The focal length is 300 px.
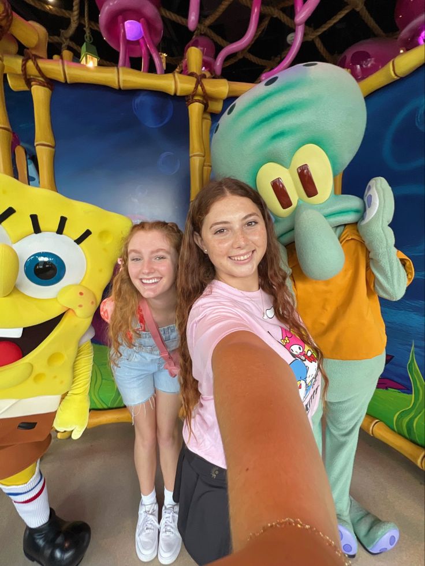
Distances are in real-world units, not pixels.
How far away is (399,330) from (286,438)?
128 cm

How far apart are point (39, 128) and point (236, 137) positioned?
841mm

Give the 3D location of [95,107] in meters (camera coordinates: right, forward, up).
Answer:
(-0.49, 1.28, 0.74)

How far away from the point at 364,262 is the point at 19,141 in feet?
4.77

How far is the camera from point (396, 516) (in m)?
1.26

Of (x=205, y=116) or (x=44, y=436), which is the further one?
(x=205, y=116)

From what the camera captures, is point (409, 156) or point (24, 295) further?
point (409, 156)

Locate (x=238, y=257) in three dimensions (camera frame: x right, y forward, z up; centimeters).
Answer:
(7, 77, 6)

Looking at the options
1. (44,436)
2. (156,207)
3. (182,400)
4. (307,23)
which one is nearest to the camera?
(182,400)

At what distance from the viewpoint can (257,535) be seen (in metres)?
0.25

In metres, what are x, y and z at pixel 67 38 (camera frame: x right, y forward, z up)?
(-1.17, 2.43, 1.96)

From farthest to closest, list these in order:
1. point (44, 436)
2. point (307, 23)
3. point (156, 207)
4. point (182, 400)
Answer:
point (307, 23), point (156, 207), point (44, 436), point (182, 400)

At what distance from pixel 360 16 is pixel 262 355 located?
3.31 meters

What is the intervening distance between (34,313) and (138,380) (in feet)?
1.41

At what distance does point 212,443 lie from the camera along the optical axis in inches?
29.9

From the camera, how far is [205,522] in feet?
2.48

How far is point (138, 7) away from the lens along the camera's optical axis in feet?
4.27

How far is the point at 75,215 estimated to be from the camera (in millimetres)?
1043

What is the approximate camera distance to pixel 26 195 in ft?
3.16

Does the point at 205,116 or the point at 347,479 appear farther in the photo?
the point at 205,116

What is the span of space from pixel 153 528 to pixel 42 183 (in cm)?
145

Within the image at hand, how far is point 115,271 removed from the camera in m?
1.23

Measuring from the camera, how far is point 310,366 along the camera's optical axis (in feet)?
2.42
